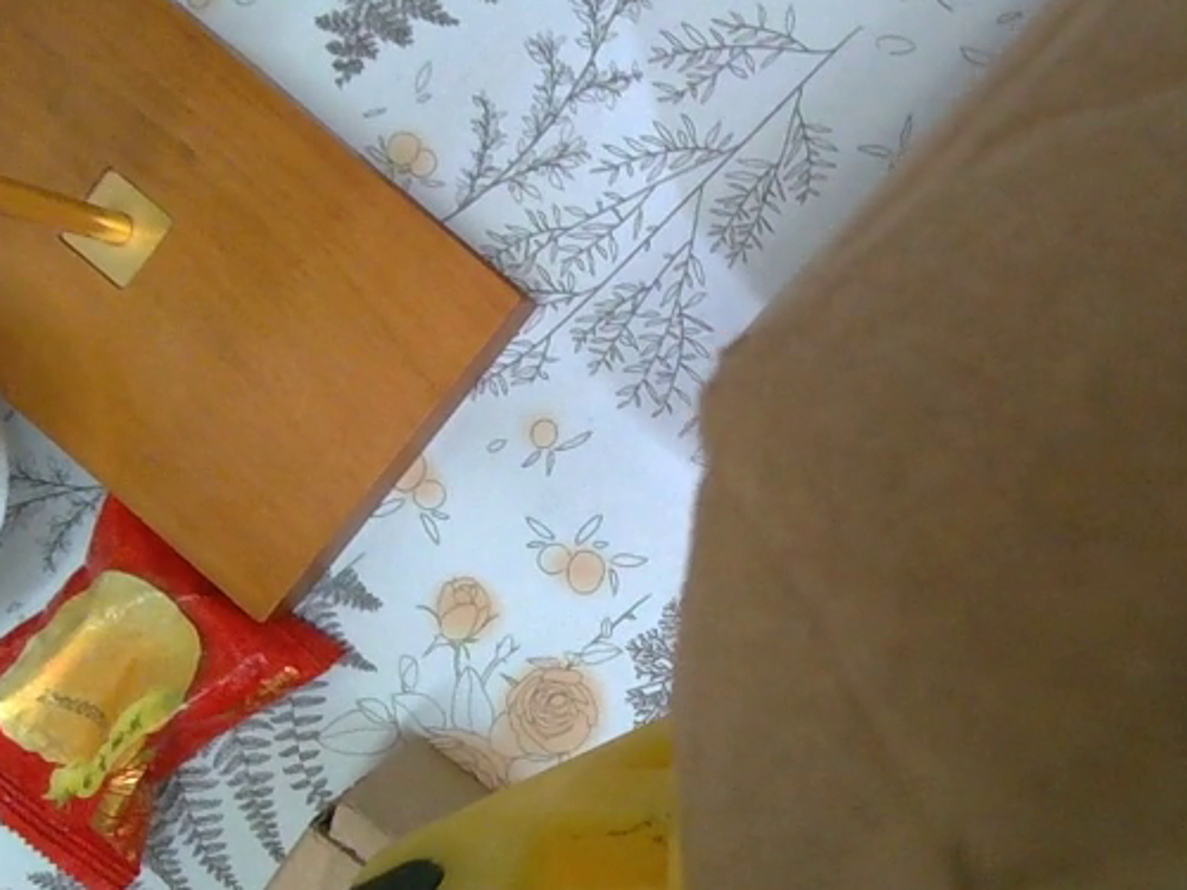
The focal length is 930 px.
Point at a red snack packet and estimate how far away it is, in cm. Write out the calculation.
Location: (136, 665)
Opposite edges: (6, 825), (214, 588)
Apparent size = sqrt((214 - 6)^2 + (825 - 588)^2) = 315 px
Actual size: about 9.2 cm
Distance from the camera = focal length * actual size / apparent size = 930 * 9.2 / 315 = 27.2 cm
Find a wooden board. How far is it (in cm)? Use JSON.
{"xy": [248, 392], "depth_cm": 26.0}
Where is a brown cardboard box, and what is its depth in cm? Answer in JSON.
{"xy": [416, 789], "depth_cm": 25.2}
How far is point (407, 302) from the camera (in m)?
0.256
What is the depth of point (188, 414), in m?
0.261
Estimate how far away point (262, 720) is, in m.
0.280
